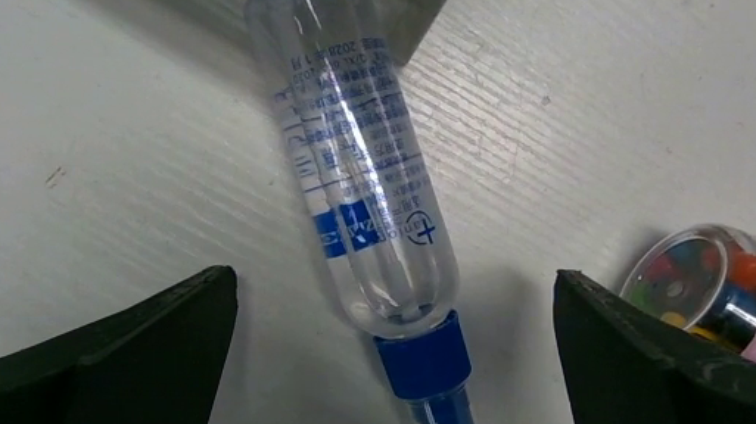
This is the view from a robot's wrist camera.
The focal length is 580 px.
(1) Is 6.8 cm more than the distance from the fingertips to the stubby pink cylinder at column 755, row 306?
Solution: no
